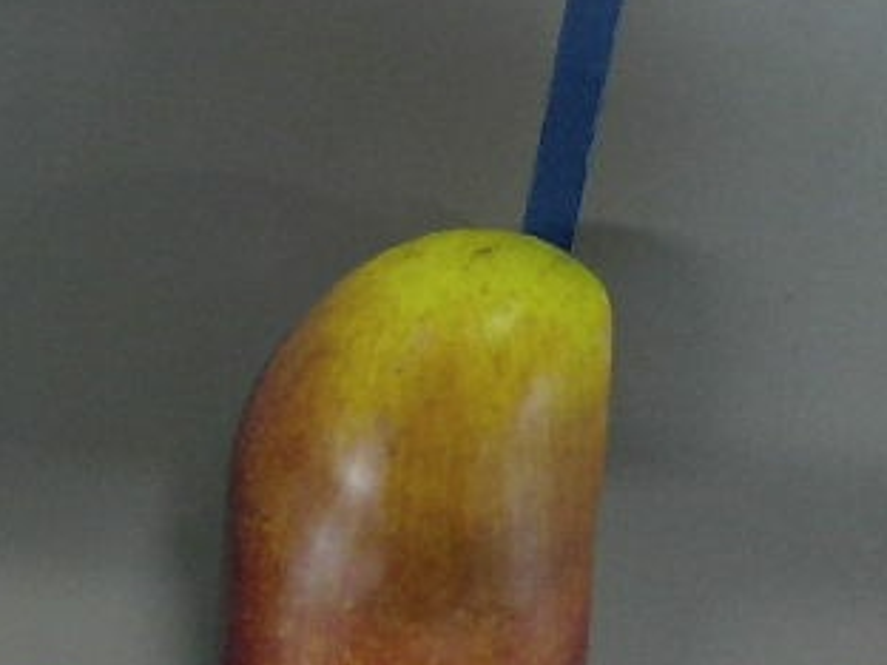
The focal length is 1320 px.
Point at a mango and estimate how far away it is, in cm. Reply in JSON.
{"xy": [419, 441], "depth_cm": 19.3}
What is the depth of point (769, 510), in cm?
24.8
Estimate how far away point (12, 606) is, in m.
0.254
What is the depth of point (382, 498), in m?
0.193
